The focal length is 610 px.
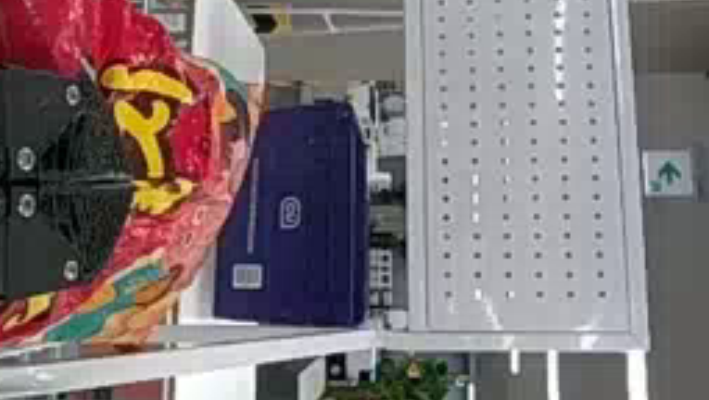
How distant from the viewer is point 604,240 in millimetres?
505

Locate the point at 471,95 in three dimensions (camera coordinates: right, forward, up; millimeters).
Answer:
(101, 525, 91)

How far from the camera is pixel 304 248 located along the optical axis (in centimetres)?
137.8

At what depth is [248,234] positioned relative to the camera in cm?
141.2

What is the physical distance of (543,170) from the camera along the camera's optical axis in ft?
1.687

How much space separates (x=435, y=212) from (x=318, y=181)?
0.895 meters

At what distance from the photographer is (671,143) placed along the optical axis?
308.0 centimetres

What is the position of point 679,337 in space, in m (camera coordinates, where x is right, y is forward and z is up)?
(1.684, 3.202, -0.712)

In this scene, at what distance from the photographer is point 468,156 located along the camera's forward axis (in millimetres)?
520

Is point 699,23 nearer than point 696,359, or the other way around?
point 699,23

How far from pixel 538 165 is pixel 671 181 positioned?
2.901 metres

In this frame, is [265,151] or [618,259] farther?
[265,151]

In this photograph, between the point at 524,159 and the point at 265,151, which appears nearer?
the point at 524,159

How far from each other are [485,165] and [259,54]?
144.7cm

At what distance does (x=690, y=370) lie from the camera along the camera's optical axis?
3119 mm

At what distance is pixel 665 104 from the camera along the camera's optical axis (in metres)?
3.095

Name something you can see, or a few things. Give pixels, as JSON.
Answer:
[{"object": "crinkled red bag", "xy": [48, 1]}]

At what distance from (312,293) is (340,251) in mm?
112
